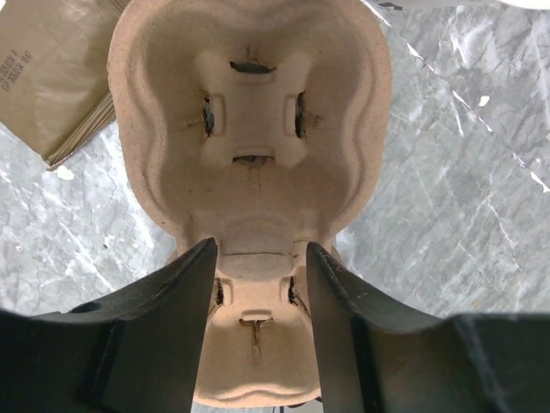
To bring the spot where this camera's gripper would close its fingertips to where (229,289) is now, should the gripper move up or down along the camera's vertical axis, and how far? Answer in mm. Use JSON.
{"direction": "down", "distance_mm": 32}

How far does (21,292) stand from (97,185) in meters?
0.102

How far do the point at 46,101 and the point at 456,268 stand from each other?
0.282 metres

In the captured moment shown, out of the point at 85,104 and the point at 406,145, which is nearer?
the point at 85,104

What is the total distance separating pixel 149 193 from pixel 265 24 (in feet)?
0.259

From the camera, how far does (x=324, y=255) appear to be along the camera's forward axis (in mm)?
121

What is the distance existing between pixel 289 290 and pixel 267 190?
8.0 cm

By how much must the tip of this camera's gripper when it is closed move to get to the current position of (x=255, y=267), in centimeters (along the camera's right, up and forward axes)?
(-0.3, -0.9, 0.7)

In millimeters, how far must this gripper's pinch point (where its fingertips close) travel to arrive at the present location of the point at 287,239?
14

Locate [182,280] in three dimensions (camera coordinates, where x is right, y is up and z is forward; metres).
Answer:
(-0.027, -0.021, 0.098)

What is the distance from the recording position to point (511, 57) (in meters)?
0.194

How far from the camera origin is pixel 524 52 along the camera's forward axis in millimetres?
194

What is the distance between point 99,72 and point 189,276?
11.5cm

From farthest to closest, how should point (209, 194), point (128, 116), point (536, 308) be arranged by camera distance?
point (536, 308) → point (209, 194) → point (128, 116)

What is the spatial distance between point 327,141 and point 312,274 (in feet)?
0.202

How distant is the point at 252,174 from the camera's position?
172mm

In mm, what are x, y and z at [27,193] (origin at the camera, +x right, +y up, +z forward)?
(-152, 10, 204)

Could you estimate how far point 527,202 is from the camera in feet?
0.767

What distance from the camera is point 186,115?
0.148 metres

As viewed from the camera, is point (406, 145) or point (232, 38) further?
point (406, 145)

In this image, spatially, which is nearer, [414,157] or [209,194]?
[209,194]

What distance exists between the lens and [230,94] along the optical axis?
0.166 metres

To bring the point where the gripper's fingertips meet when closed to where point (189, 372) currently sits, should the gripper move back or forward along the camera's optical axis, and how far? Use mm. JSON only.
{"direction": "back", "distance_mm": 43}

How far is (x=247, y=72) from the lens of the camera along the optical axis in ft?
0.523

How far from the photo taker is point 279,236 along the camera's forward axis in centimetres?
15.3

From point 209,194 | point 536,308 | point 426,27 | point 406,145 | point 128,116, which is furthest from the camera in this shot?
point 536,308

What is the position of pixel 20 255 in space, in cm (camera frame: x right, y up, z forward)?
(-16.8, -3.1, 22.1)
